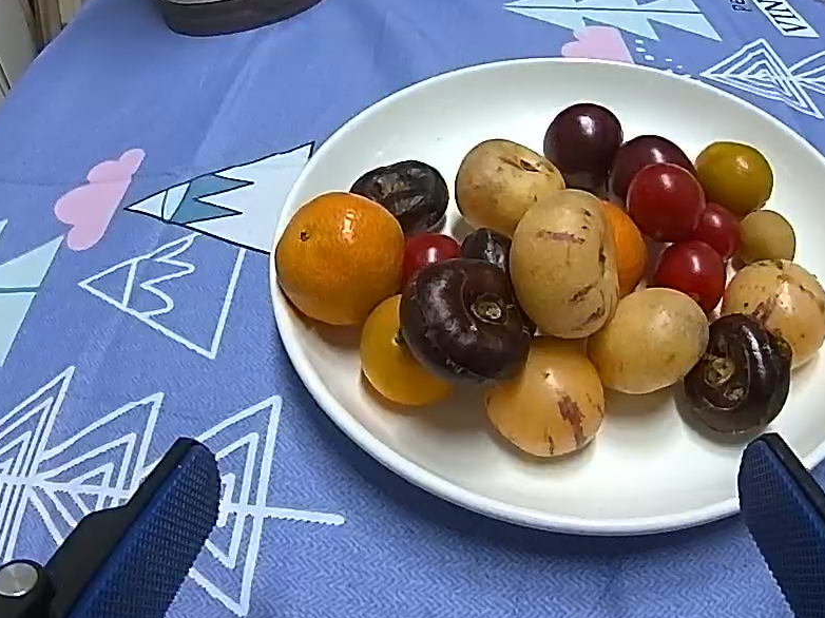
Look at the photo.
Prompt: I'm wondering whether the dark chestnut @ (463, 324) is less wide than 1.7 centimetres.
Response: No.

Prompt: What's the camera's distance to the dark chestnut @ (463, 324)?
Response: I'd say 19 centimetres.

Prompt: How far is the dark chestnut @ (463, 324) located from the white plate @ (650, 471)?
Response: I'd say 9 centimetres.

